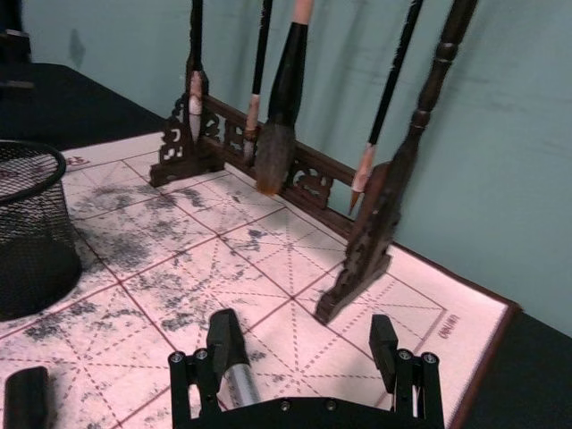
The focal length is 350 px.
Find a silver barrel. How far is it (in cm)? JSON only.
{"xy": [242, 383], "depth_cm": 21.6}
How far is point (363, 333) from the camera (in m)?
0.282
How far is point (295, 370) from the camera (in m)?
0.247
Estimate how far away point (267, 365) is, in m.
0.246
